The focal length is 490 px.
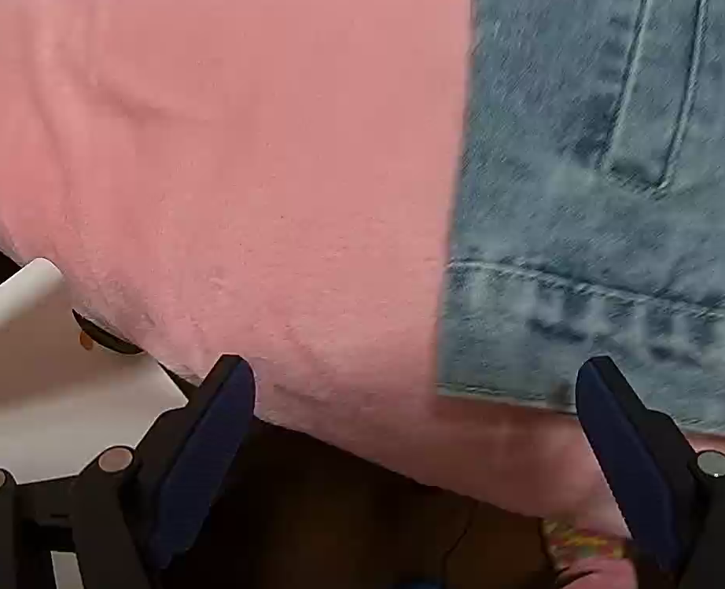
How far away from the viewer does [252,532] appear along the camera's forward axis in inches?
34.02

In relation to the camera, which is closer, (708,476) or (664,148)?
(708,476)

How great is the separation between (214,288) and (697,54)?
0.203 metres

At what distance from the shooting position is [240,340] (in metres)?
0.186

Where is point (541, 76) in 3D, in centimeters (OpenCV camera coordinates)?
(5.8, -7.1, 14.0)

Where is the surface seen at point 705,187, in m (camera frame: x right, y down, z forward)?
(0.106, -0.031, 0.120)

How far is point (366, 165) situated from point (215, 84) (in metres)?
0.084

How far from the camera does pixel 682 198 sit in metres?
0.123

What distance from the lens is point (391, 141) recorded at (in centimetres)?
16.2

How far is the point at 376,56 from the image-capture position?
165 millimetres

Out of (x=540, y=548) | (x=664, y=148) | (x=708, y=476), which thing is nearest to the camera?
(x=708, y=476)

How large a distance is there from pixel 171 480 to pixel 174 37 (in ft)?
0.678

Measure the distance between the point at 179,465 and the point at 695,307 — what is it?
0.142 m

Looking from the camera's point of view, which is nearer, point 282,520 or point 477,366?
point 477,366

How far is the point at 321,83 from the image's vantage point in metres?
0.173

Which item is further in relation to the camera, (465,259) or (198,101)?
(198,101)

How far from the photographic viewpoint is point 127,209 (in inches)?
8.17

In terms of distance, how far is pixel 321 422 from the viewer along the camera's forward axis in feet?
0.578

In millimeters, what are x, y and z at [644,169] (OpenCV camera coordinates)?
(87, -37, 128)

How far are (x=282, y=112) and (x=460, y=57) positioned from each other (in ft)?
0.235

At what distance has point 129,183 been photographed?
0.207m

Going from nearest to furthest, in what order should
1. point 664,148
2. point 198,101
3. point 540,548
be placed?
1. point 664,148
2. point 198,101
3. point 540,548

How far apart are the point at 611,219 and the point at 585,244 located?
0.038 ft
